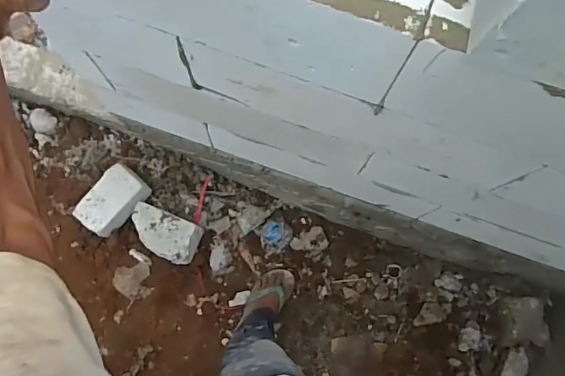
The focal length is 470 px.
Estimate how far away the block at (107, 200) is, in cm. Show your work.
Opposite edges: (136, 174), (86, 228)
Physical size ≈ 22.0 cm
Size in the image = √((136 − 86)² + (228 − 174)²) = 74 px
Depth = focal length × physical size ÷ size in the image = 470 × 22.0 ÷ 74 = 139.7 cm
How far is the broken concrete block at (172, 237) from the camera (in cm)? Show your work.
Opposite edges: (131, 217), (198, 247)
Physical size ≈ 22.2 cm
Size in the image = √((198 − 131)² + (247 − 217)²) = 73 px
Depth = focal length × physical size ÷ size in the image = 470 × 22.2 ÷ 73 = 142.9 cm
